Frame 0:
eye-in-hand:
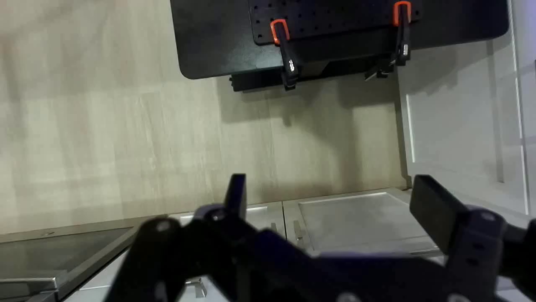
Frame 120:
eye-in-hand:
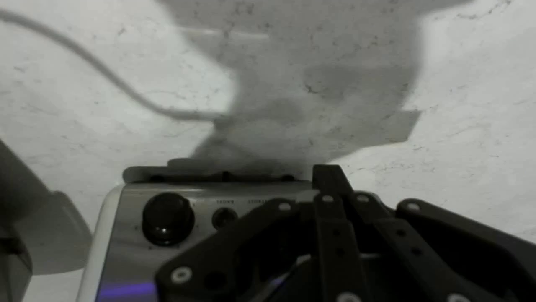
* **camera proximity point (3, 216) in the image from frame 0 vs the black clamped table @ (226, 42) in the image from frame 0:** black clamped table @ (226, 42) in the image from frame 0
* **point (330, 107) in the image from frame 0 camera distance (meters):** 1.3
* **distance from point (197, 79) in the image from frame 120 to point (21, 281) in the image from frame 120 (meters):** 0.2
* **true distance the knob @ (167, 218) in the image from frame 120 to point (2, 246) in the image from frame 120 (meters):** 0.1
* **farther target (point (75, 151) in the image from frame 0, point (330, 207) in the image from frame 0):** point (75, 151) in the image from frame 0
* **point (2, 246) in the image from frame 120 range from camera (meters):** 0.2
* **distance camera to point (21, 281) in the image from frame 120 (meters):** 0.2
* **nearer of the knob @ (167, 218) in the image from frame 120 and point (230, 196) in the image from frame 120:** knob @ (167, 218) in the image from frame 120
